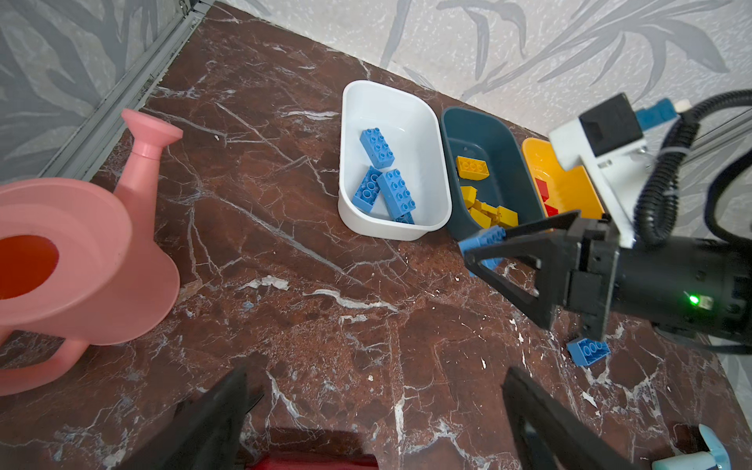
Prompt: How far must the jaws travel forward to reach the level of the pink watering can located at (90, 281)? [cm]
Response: 8.1 centimetres

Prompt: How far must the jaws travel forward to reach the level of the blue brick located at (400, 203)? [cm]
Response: 30.0 centimetres

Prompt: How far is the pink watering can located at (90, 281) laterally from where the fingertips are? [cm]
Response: 18.3 centimetres left

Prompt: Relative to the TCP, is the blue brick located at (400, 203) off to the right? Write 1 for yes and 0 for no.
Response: 1

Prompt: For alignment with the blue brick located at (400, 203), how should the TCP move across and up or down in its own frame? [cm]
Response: 4.3 centimetres right / 4.7 centimetres down

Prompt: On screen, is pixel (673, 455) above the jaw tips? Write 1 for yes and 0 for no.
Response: 0

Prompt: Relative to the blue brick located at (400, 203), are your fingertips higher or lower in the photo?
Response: lower

